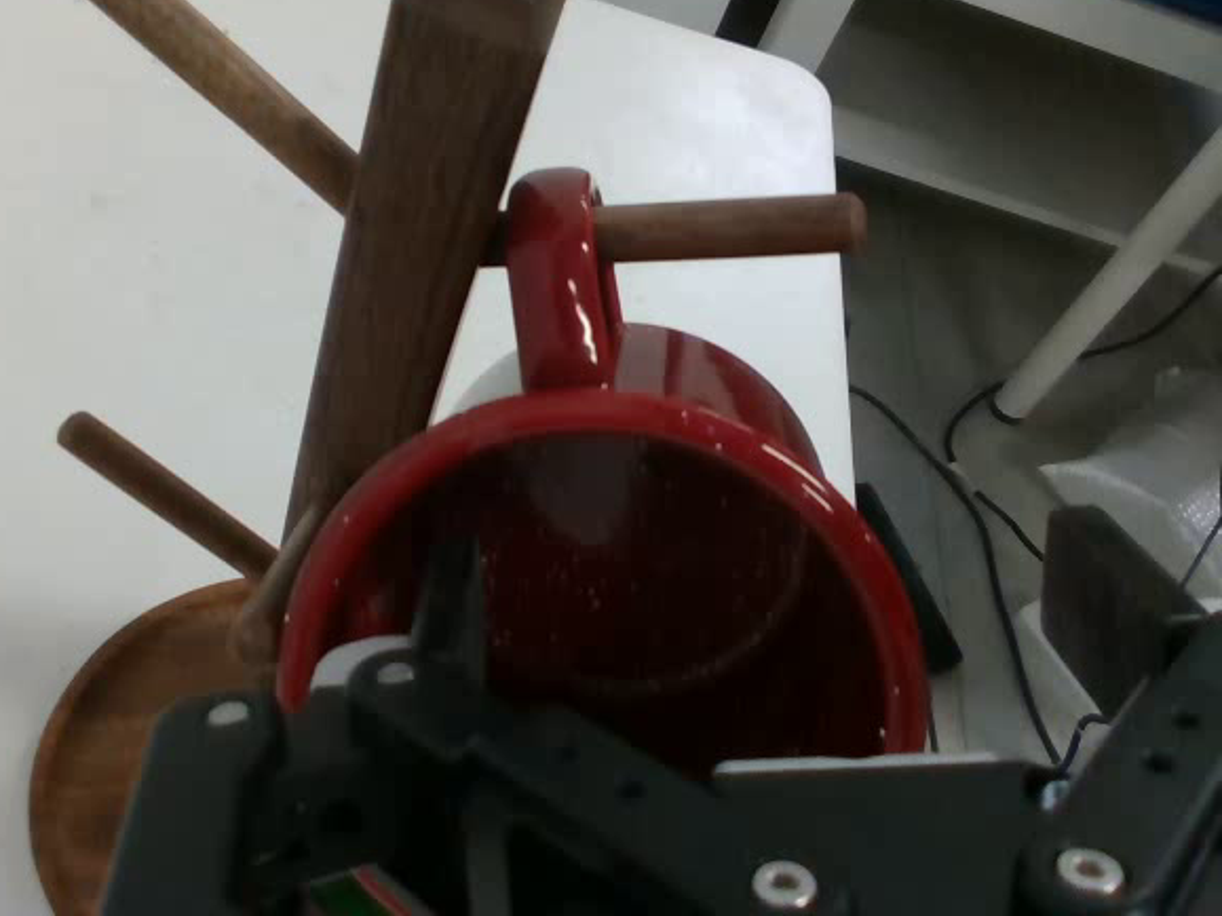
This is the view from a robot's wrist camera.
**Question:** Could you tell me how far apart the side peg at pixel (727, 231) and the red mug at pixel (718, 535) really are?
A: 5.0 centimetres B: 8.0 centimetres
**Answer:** B

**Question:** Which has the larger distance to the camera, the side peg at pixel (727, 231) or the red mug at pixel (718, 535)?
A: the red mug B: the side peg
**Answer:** A

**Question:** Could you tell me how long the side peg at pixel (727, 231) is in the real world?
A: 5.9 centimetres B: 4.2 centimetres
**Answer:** B

